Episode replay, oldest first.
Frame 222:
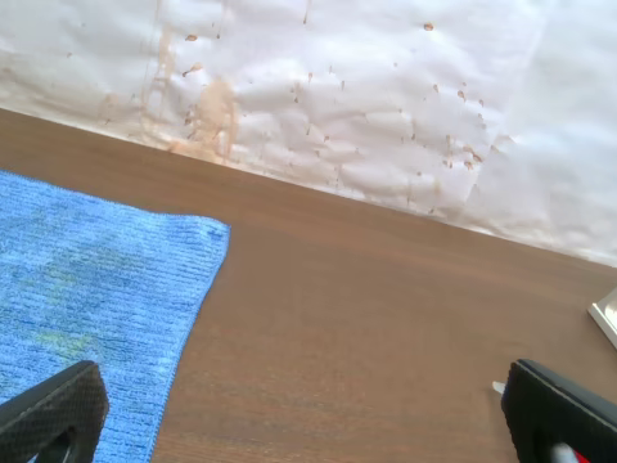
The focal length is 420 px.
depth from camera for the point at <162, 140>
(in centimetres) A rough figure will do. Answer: 58 centimetres
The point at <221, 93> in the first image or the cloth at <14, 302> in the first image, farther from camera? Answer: The point at <221, 93> in the first image
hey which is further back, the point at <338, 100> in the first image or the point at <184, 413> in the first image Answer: The point at <338, 100> in the first image
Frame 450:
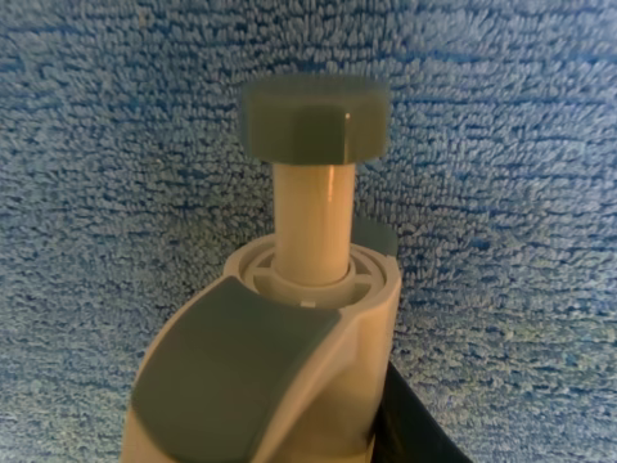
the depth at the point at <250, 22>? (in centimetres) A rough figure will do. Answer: 8 centimetres
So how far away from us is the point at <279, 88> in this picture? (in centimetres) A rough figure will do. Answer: 6 centimetres
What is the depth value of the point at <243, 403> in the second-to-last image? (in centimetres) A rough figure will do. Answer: 28 centimetres
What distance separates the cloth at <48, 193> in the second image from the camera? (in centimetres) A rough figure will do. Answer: 10 centimetres
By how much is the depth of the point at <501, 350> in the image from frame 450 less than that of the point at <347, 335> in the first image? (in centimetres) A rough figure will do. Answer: 27 centimetres
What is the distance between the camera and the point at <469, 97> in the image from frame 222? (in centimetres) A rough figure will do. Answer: 56 centimetres
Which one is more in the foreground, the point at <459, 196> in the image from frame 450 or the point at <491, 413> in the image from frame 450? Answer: The point at <459, 196> in the image from frame 450
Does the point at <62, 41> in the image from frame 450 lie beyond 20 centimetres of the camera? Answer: No
